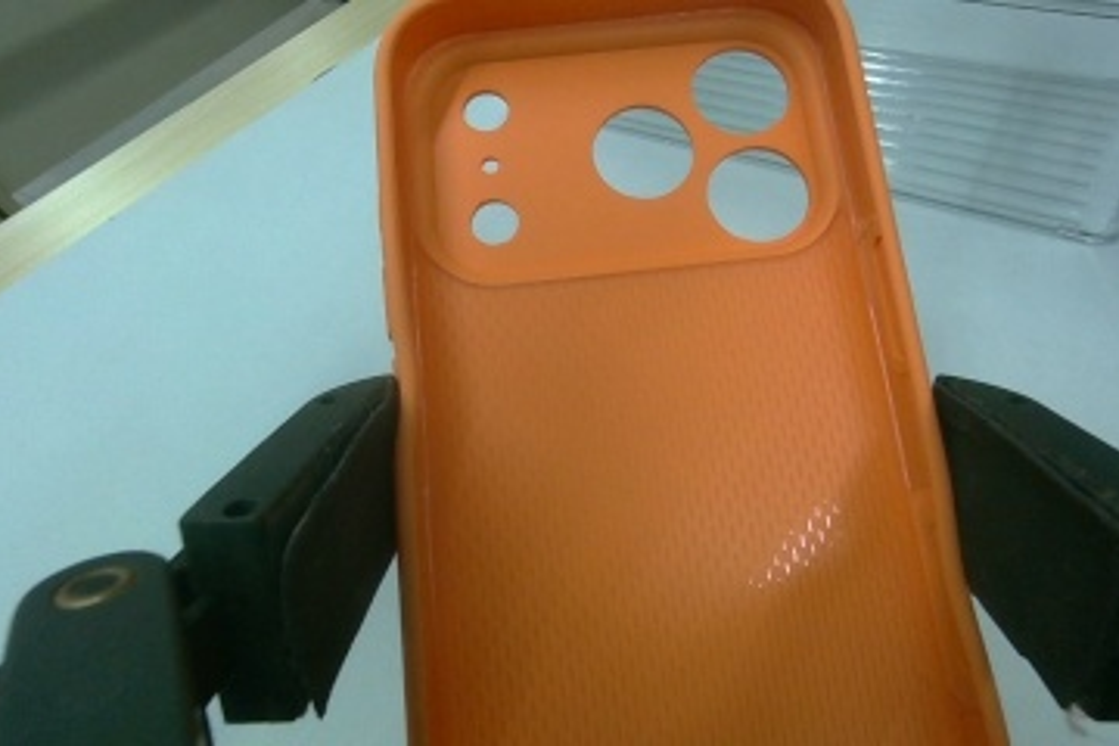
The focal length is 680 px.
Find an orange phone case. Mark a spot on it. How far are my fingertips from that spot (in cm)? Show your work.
Where the fingertips would meet: pixel (655, 418), depth: about 11.4 cm
Orange phone case: pixel (682, 573), depth: about 8.8 cm
Forward = object depth - fingertip depth = 8.8 - 11.4 = -2.6 cm
Right of the fingertips: about 0.1 cm
Down from the fingertips: about 1.9 cm
Straight-line distance = sqrt(forward^2 + right^2 + down^2) = sqrt((-2.6)^2 + 0.1^2 + 1.9^2) = 3.2 cm
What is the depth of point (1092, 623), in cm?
6.1
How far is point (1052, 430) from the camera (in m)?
0.073
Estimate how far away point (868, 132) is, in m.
0.093
